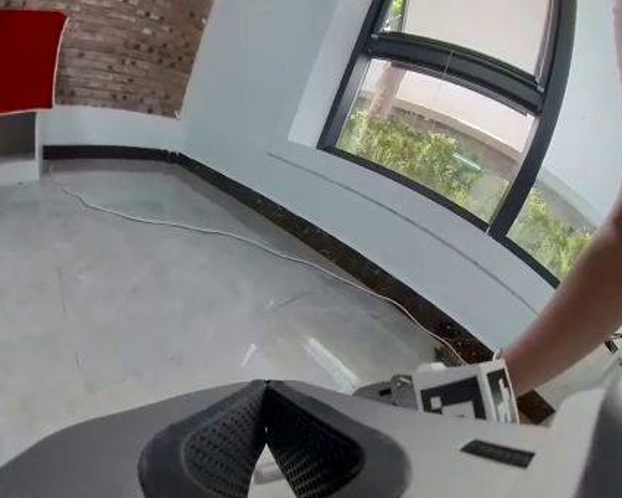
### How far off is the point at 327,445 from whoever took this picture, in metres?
around 0.068 m

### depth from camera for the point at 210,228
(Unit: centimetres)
around 74.0 cm

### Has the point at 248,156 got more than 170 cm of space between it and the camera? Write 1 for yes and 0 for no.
0

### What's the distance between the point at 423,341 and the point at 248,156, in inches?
around 44.2 in

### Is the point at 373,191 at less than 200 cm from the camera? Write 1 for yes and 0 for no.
1

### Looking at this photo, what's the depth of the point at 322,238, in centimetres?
around 94.0 cm

